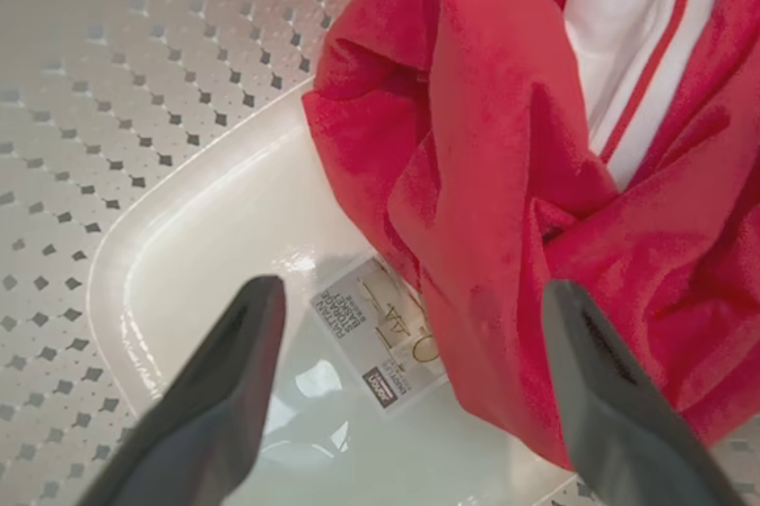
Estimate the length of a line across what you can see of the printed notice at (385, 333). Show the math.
True size ≈ 5.8 cm
Endpoints: (346, 274), (423, 390)
Size in the image = √((423 - 346)² + (390 - 274)²) = 139 px
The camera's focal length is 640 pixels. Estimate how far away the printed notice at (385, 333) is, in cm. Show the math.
Distance = focal length · true size / size in the image = 640 · 5.8 / 139 = 26.7 cm
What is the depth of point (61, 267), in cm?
21.1
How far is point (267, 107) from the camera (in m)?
0.243
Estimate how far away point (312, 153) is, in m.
0.261
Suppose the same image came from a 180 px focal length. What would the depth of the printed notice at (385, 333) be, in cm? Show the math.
Distance = focal length · true size / size in the image = 180 · 5.8 / 139 = 7.5 cm
